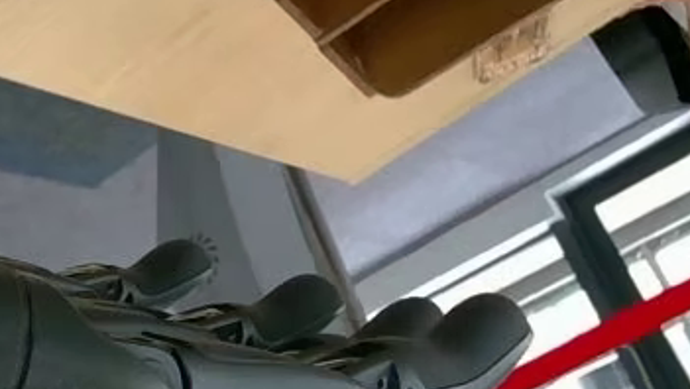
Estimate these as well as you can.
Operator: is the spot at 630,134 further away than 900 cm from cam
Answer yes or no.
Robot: No
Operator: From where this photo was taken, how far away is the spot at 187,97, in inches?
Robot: 20.0 in
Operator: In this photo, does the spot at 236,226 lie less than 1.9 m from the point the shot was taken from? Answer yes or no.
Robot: Yes
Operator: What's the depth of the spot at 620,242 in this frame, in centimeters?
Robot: 406.6 cm
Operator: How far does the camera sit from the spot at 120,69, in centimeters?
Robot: 45.6 cm
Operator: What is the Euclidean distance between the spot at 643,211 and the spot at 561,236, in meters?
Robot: 0.386 m
